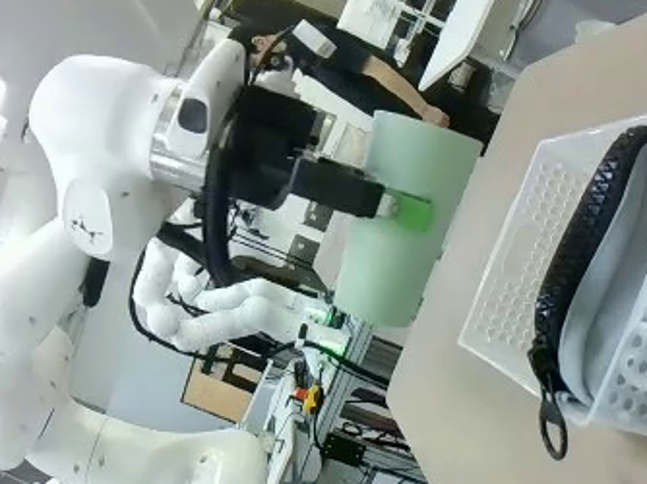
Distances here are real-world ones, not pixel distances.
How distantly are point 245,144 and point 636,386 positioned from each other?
12.80 inches

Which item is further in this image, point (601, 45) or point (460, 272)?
point (460, 272)

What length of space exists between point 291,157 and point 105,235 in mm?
174

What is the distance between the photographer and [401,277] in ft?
1.751

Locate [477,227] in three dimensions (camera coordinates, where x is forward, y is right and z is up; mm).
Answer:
(938, 208, 22)

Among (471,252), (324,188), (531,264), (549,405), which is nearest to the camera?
(549,405)

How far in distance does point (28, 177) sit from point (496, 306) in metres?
3.873

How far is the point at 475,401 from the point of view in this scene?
2.394 feet

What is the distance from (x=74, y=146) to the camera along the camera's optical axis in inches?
21.42

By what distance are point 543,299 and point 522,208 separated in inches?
9.91

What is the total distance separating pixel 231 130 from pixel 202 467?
540 millimetres

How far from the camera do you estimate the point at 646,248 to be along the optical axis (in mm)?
404

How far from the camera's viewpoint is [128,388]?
4.905m

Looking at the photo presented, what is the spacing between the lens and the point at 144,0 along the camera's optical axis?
461.2 centimetres

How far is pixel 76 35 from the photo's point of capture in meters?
3.889

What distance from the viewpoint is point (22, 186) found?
3913 mm

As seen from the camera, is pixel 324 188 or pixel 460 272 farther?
pixel 460 272

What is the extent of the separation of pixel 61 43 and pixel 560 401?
3.905 metres

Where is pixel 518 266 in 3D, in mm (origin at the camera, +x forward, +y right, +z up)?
(659, 188, -22)

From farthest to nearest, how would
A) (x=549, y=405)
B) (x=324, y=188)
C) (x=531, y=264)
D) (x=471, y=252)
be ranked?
(x=471, y=252), (x=531, y=264), (x=324, y=188), (x=549, y=405)

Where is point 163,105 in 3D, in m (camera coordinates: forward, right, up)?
(0.537, -0.126, 0.108)

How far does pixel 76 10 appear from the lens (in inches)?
146.18

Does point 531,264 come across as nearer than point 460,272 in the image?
Yes
